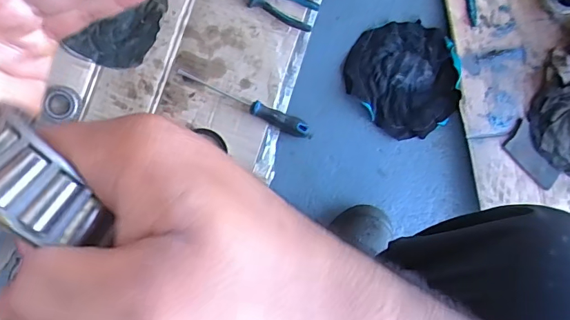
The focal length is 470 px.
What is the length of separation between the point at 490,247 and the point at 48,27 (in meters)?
0.276

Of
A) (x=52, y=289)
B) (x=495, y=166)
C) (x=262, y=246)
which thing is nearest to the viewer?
(x=52, y=289)

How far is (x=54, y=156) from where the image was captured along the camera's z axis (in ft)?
0.446

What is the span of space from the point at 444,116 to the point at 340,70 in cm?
19.3

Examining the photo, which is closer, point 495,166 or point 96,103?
point 96,103

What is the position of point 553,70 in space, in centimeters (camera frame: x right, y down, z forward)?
(48.2, -16.1, 83.9)

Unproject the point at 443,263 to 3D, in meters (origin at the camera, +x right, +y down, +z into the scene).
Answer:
(0.109, 0.071, 0.322)

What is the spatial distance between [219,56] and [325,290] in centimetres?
63.2

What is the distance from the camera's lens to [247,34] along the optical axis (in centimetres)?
75.0

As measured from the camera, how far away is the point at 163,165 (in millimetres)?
133

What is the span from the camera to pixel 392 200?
763mm

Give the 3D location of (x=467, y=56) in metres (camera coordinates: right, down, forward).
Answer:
(0.311, -0.176, 0.797)

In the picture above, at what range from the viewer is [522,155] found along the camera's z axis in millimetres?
805

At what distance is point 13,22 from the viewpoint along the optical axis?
0.537 feet

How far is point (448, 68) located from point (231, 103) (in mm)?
370

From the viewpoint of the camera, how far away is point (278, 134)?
737 millimetres

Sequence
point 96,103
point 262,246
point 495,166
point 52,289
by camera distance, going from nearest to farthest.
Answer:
point 52,289, point 262,246, point 96,103, point 495,166

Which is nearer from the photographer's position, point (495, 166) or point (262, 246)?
point (262, 246)

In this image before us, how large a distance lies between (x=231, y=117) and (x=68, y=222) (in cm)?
60.1

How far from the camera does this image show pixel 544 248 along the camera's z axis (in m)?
0.282

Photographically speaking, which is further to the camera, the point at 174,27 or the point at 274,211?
the point at 174,27

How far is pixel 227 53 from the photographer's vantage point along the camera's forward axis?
0.739 meters
